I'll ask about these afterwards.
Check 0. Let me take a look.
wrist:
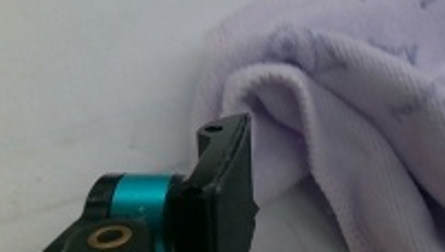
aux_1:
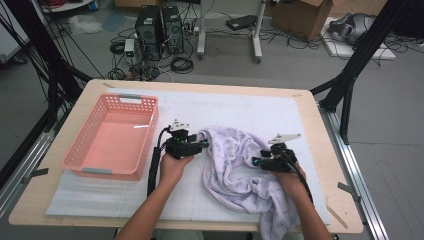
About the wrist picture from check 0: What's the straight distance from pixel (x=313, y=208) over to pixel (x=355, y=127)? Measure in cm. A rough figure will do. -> 3
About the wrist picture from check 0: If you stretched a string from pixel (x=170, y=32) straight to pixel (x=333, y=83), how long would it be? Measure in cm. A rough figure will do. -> 8
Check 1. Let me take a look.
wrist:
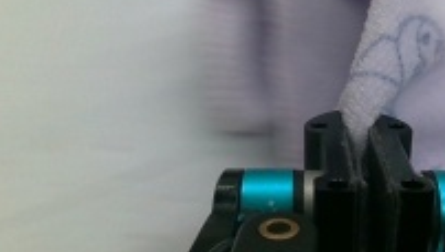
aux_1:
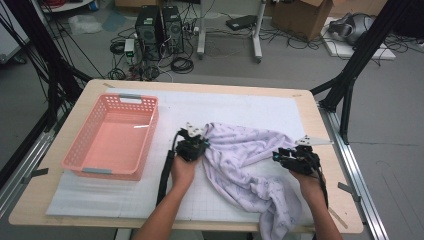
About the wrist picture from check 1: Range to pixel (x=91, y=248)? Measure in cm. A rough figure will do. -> 13
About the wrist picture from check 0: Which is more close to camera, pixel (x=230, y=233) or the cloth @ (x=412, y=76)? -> pixel (x=230, y=233)
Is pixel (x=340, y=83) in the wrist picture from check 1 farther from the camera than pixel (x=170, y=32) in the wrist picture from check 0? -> no
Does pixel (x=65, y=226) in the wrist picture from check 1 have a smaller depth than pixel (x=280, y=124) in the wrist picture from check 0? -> yes
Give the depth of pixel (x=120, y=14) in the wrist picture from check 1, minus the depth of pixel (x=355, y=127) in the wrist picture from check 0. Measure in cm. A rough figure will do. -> 4
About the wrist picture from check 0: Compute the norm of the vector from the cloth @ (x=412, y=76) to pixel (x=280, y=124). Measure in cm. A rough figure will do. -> 5
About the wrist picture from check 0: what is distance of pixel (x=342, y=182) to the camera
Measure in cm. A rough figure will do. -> 14
